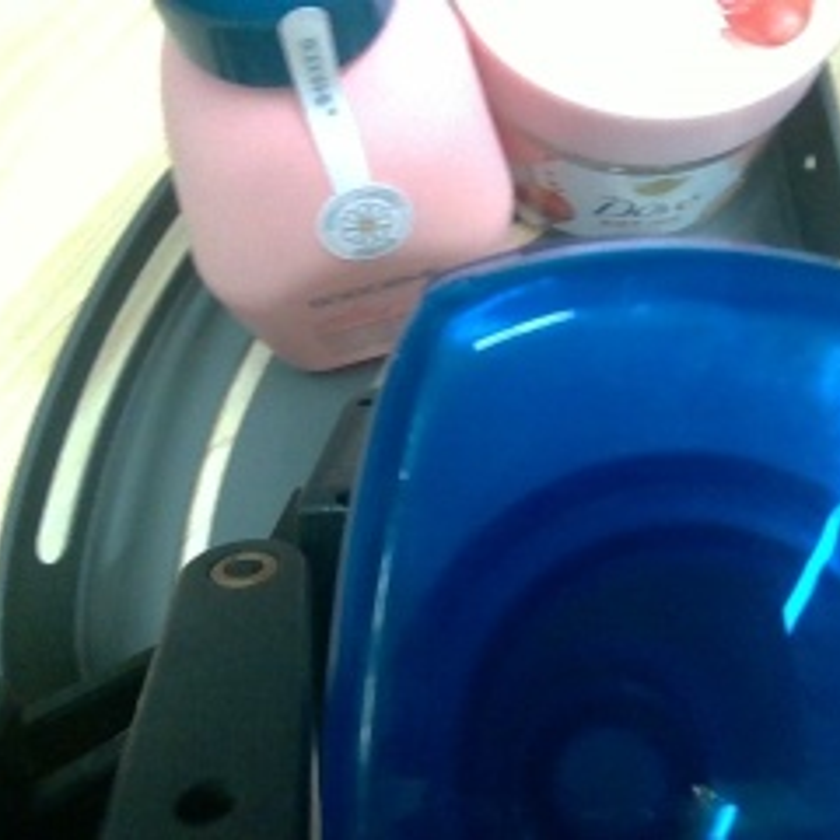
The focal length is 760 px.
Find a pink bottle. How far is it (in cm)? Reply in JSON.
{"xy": [341, 169], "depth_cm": 13.1}
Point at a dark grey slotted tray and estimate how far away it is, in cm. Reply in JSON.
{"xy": [78, 603], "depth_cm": 20.9}
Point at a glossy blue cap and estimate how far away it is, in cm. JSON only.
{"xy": [726, 621], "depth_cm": 6.6}
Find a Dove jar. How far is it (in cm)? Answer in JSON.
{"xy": [645, 89], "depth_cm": 16.3}
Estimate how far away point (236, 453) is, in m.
0.22
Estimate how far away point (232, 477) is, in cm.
21.9
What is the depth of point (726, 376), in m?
0.07
